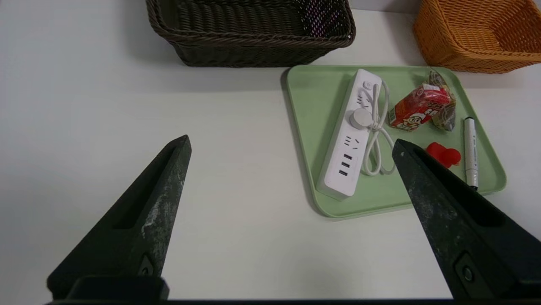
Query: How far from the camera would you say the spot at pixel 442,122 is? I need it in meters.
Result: 0.484 m
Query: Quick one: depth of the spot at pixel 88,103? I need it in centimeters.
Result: 38.4 cm
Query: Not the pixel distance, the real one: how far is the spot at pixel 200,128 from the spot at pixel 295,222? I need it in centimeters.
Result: 19.4 cm
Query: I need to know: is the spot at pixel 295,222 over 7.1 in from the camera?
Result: yes
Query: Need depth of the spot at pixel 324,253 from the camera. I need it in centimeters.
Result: 37.5 cm
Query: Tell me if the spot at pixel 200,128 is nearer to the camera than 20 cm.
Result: no
